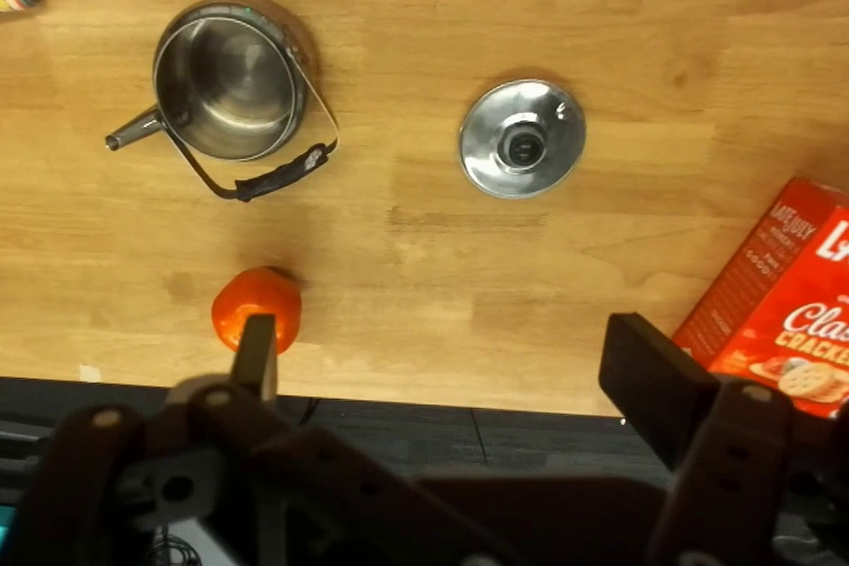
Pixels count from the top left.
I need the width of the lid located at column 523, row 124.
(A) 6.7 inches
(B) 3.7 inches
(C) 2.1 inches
(B) 3.7 inches
